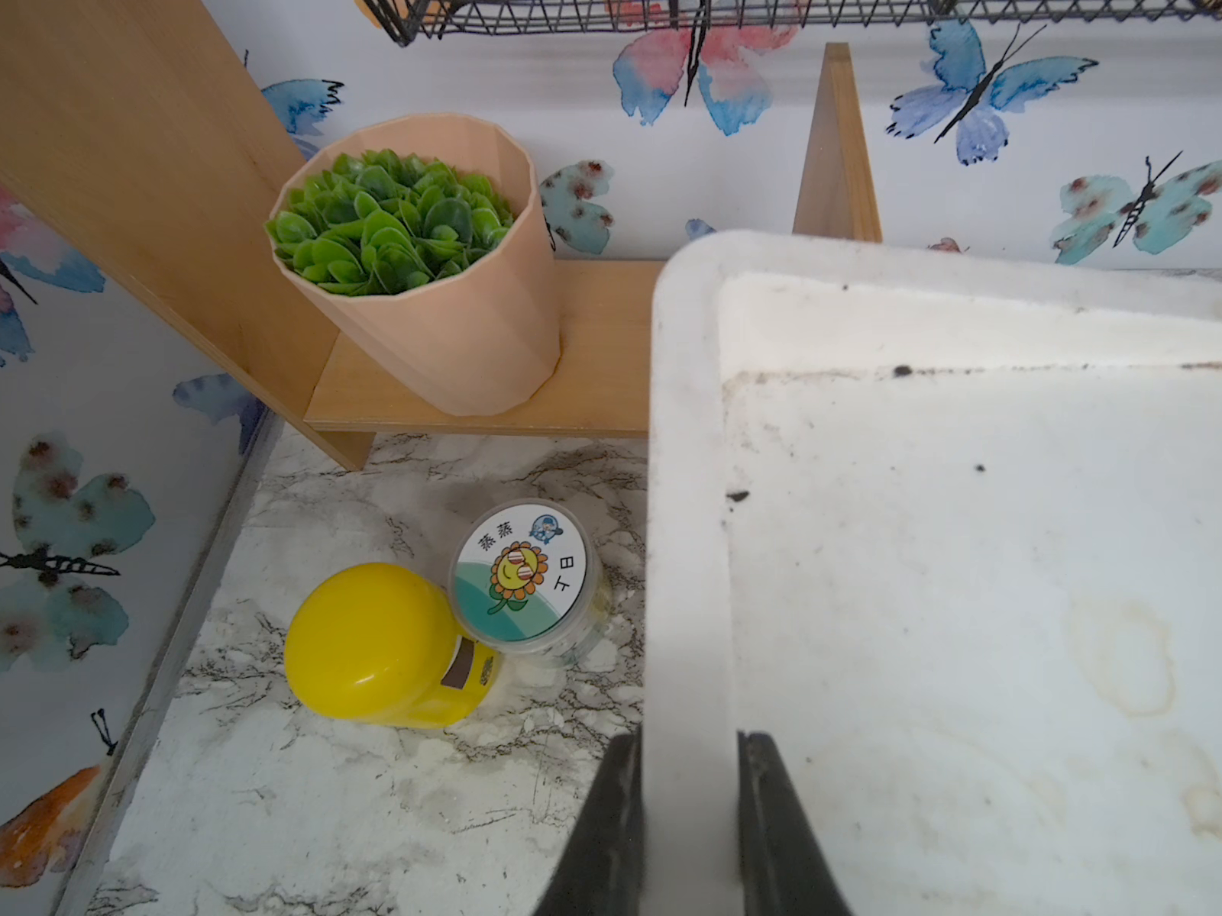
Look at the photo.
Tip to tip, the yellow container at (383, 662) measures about 113 millimeters.
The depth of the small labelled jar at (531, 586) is 285 millimeters.
